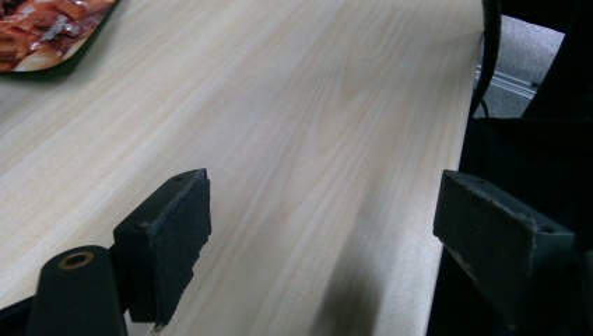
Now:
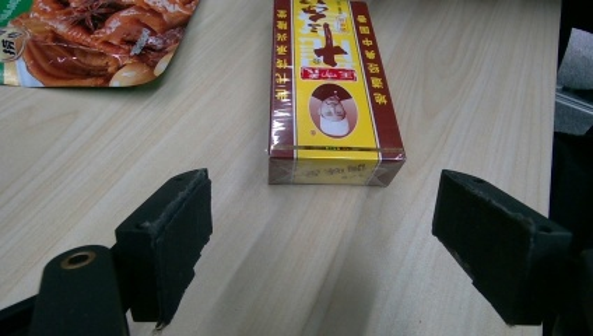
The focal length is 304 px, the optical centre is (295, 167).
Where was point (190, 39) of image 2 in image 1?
[112, 27]
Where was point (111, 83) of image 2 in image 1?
[16, 68]
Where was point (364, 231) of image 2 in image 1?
[265, 207]
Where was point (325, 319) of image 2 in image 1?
[213, 293]
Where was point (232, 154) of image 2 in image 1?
[141, 137]
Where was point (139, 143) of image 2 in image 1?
[44, 127]
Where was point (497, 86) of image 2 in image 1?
[419, 68]
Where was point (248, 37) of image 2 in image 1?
[173, 24]
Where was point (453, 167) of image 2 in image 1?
[365, 144]
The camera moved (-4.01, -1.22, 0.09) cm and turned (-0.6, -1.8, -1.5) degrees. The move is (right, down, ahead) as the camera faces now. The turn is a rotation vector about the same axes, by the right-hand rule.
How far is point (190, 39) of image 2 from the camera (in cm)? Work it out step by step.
Match in image 1: (112, 27)
Lens distortion: small
Without the rotation = (112, 27) rotated by (0.6, 1.8, 1.5) degrees = (128, 21)
Disparity in x = 128 - 190 = -62 px
Pixels from centre = 128 - 295 = -167 px
Depth = (focal length · move right - pixels from centre · move ahead) / disparity = (304 · (-4.01) - (-167) · 0.09) / (-62) = (-1219.04 - (-15.03)) / (-62) = -1204.01 / (-62) = 19.4 cm
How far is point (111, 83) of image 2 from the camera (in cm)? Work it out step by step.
Match in image 1: (16, 68)
Lens distortion: small
Without the rotation = (16, 68) rotated by (0.6, 1.8, 1.5) degrees = (35, 60)
Disparity in x = 35 - 111 = -76 px
Pixels from centre = 35 - 295 = -260 px
Depth = (focal length · move right - pixels from centre · move ahead) / disparity = (304 · (-4.01) - (-260) · 0.09) / (-76) = (-1219.04 - (-23.4)) / (-76) = -1195.64 / (-76) = 15.7 cm
